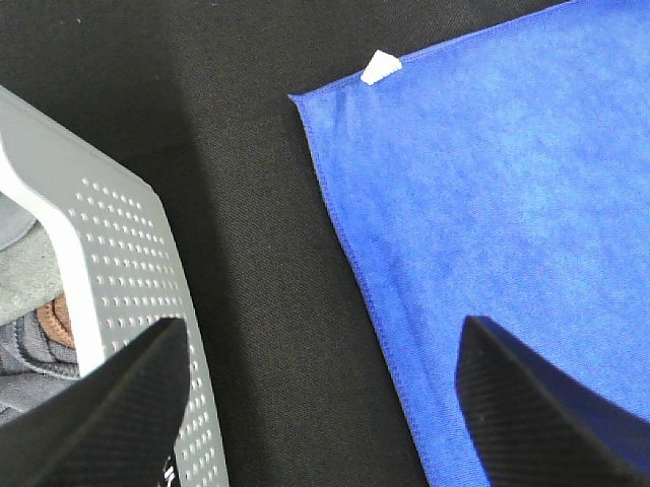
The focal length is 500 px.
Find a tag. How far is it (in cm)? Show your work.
Location: (383, 68)
Edges: (373, 84), (391, 54)
Size in the image = sqrt((391 - 373)**2 + (84 - 54)**2) = 35 px
Real size ~ 2.5 cm
Depth = focal length * real size / size in the image = 500 * 2.5 / 35 = 35.7 cm
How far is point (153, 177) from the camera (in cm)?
37.3
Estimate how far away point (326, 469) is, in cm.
33.1
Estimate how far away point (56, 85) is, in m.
0.390
